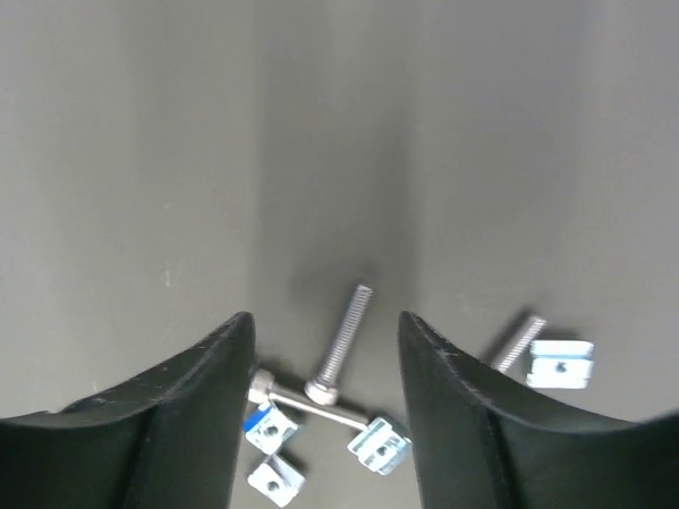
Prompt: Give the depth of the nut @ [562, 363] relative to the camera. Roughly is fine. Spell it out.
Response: sixteen centimetres

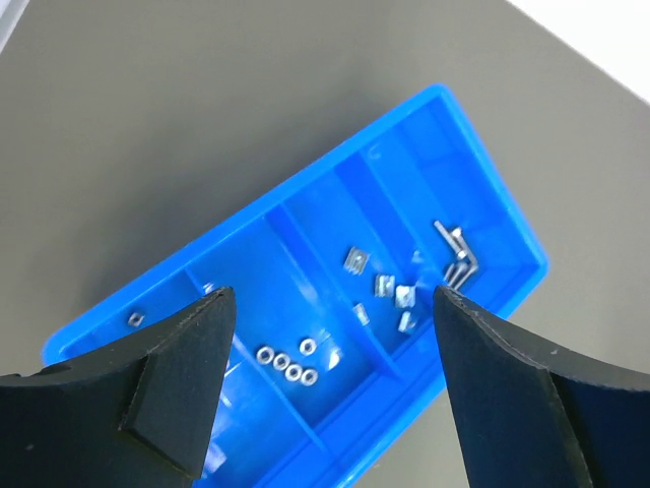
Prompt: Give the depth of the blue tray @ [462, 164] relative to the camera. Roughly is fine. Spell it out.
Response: thirty-six centimetres

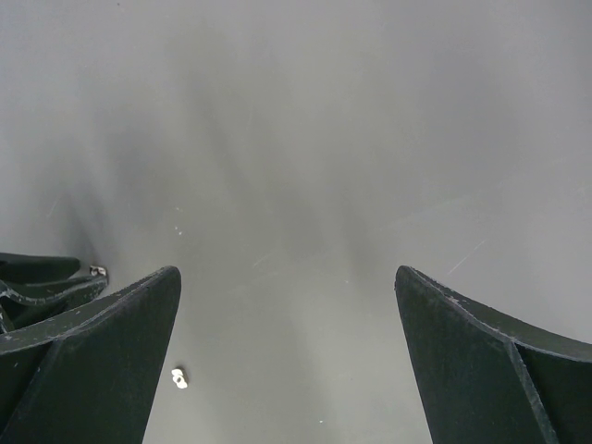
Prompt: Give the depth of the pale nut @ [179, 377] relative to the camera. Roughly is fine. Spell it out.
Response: twenty-nine centimetres

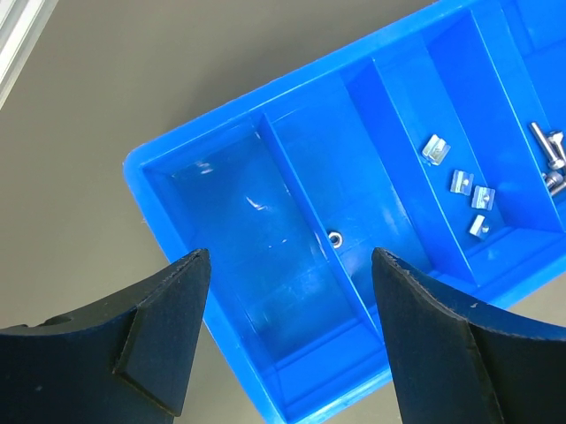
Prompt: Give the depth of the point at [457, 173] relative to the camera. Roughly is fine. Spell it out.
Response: thirty centimetres

